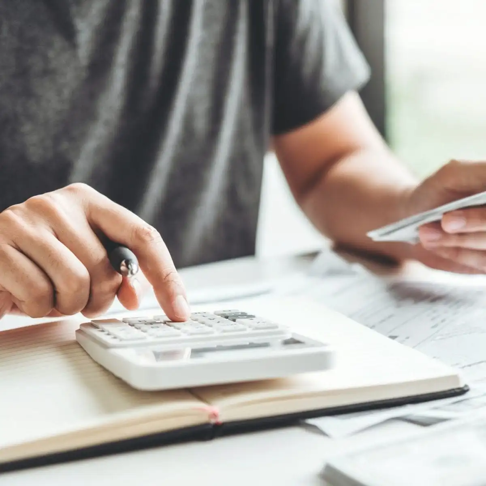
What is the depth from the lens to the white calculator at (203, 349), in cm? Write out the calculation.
Edge pixels: (94, 361), (322, 343)
True size across the view: about 12.4 cm
Apparent size = sqrt((322 - 94)^2 + (361 - 343)^2) = 229 px
Focal length: about 1130 px
Depth = focal length * true size / apparent size = 1130 * 12.4 / 229 = 61.2 cm
